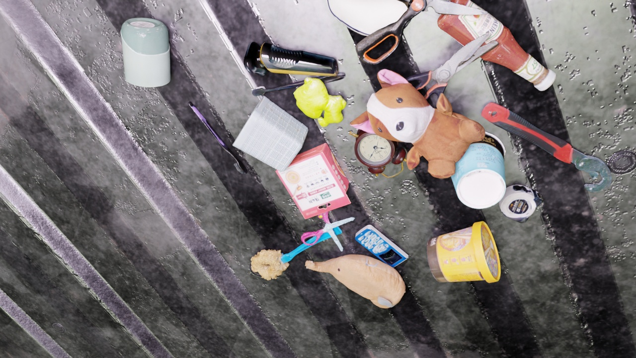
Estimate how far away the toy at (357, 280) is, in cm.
101.7
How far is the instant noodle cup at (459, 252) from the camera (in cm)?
91.6
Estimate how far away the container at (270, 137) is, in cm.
87.6
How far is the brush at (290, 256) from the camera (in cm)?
105.5
